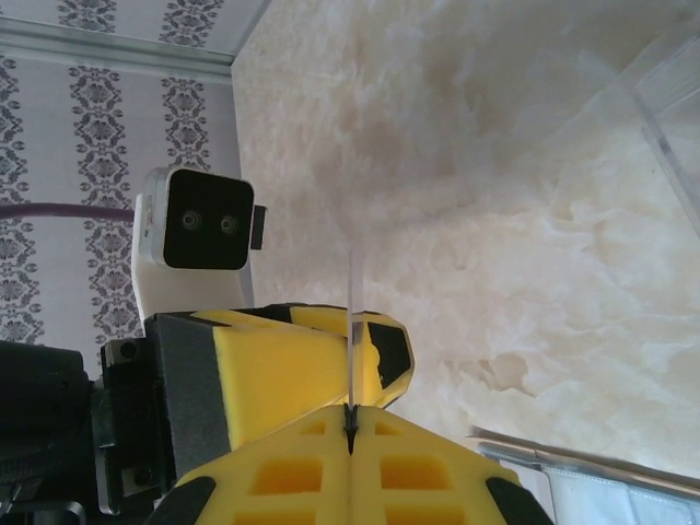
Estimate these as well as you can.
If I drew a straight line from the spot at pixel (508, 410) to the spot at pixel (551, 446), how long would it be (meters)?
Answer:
0.034 meters
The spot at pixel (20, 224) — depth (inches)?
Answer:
24.4 inches
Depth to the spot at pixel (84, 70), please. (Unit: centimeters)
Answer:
66.9 centimeters
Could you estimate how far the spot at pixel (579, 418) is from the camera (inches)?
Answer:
9.5 inches
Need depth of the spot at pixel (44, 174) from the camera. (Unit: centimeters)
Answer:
63.8 centimeters
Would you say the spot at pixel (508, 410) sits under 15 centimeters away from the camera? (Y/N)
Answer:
N
